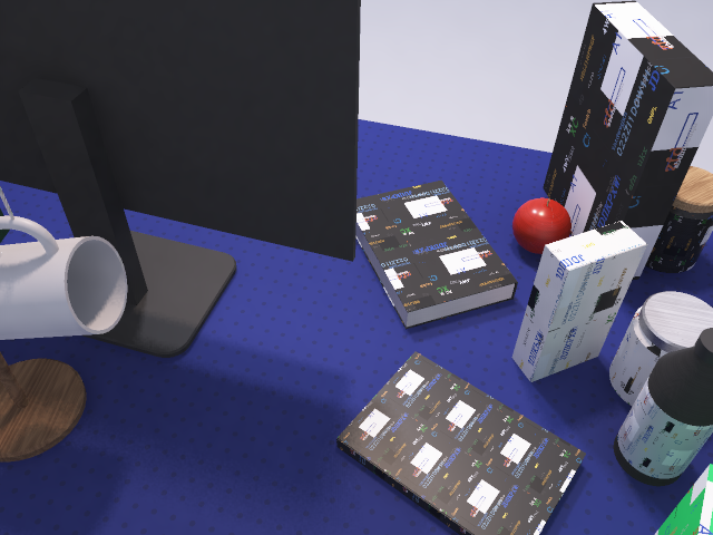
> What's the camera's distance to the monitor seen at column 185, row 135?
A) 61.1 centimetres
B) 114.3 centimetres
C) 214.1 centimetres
A
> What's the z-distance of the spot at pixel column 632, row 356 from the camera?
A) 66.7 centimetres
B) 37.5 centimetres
A
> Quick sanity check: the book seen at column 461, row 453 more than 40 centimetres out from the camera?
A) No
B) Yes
B
